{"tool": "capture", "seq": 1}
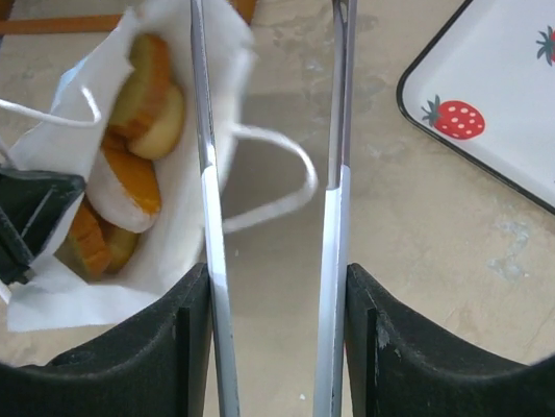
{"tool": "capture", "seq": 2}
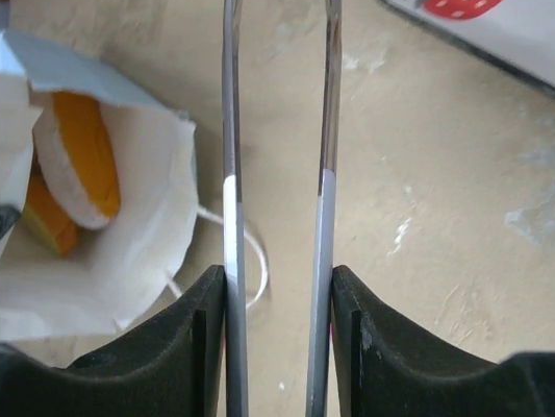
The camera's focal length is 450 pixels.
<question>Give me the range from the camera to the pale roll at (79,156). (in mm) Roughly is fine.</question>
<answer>434 millimetres from the camera.</answer>
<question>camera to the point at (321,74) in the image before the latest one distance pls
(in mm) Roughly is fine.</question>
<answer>Looks like 524 millimetres.</answer>
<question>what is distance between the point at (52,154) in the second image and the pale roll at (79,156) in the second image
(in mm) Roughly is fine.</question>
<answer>That's roughly 24 millimetres.</answer>
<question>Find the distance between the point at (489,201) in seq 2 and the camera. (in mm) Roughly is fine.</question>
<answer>I'd say 271 millimetres.</answer>
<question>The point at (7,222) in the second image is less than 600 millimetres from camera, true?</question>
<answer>yes</answer>
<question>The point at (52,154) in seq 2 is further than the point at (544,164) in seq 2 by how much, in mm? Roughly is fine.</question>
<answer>The point at (52,154) in seq 2 is 164 millimetres farther back.</answer>
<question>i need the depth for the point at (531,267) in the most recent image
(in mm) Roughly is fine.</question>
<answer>The camera is 255 millimetres from the point at (531,267) in the most recent image.</answer>
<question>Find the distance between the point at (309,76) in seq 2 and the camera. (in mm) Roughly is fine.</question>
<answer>The point at (309,76) in seq 2 sits about 357 millimetres away.</answer>
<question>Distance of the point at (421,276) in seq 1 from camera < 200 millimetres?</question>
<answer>no</answer>
